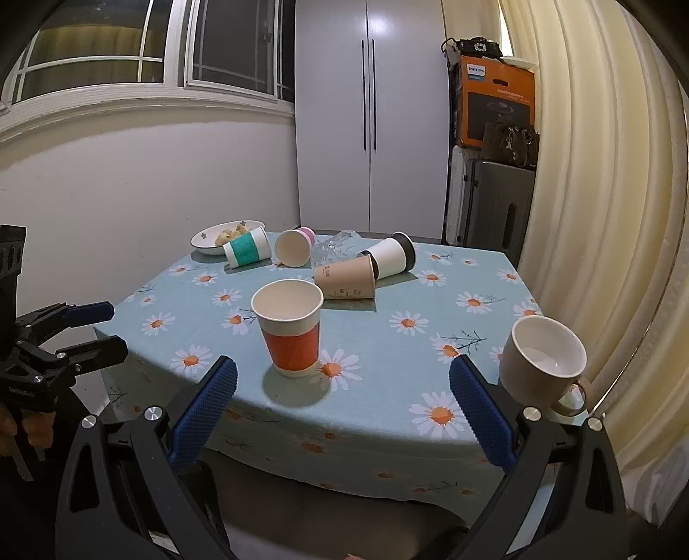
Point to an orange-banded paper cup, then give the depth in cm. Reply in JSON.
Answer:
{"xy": [290, 328], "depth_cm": 23.6}

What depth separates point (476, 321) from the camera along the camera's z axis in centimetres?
35.7

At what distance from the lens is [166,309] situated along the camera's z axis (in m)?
0.40

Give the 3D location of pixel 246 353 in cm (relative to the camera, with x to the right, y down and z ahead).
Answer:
(-12.0, 8.5, 31.6)

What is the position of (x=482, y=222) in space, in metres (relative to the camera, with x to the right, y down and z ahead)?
(0.665, -0.302, 1.100)

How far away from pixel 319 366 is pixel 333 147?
63.35 inches

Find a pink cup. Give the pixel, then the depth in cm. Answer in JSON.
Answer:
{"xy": [295, 247], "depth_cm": 51.0}

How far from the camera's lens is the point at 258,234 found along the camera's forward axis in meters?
0.52

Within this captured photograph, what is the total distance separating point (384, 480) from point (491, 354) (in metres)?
0.22

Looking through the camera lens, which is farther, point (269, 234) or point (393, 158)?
point (393, 158)

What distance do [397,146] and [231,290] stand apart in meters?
1.45

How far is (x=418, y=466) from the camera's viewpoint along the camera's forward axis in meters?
0.23

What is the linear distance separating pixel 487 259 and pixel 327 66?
1607 mm

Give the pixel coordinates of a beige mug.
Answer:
[544,364]

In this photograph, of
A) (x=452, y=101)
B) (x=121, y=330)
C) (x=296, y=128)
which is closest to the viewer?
(x=121, y=330)

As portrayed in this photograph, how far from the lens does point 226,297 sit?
1.428 ft

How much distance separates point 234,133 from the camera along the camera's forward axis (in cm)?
102.6

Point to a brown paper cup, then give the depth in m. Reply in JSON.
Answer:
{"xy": [347, 276], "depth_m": 0.386}

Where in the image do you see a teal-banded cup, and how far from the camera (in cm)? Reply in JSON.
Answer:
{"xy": [248, 252], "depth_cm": 51.3}

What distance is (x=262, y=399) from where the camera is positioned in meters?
0.25

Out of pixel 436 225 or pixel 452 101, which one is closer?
pixel 452 101

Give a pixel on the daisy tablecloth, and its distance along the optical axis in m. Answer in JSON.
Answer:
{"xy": [388, 366], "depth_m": 0.294}

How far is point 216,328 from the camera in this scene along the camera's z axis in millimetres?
357
